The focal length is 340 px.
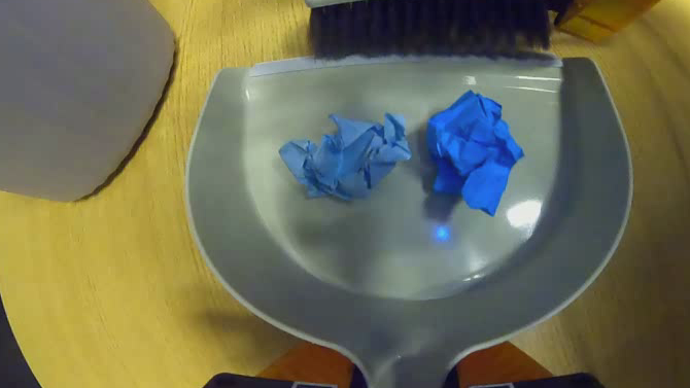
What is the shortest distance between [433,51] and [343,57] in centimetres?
4.3

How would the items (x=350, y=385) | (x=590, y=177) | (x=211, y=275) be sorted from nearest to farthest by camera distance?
1. (x=350, y=385)
2. (x=590, y=177)
3. (x=211, y=275)

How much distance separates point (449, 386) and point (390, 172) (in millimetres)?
103

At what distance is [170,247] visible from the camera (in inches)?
6.75

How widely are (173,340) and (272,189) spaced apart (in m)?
0.123

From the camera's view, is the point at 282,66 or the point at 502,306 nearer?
the point at 502,306

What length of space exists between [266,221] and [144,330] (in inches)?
4.91

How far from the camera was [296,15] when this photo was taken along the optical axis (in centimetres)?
18.5

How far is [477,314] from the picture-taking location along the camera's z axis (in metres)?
0.111

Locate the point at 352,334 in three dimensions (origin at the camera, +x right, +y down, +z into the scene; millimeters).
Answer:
(1, 59, 111)

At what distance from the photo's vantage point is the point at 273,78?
157 millimetres

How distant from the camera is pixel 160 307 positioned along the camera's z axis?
0.166 metres

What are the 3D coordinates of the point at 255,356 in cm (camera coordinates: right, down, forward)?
(-5.1, 9.6, 15.1)

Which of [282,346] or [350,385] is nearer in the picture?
[350,385]

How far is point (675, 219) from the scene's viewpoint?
0.403 feet

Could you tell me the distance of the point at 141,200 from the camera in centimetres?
18.2

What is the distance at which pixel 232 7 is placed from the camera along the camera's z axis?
0.200m

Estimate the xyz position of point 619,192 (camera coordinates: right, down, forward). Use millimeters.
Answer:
(110, -1, 99)

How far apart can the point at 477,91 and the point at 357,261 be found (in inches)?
4.18

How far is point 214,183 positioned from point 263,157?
0.096 ft

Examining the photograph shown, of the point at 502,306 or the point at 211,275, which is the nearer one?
the point at 502,306

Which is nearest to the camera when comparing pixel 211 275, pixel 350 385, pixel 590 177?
pixel 350 385

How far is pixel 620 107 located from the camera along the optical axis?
13.8cm
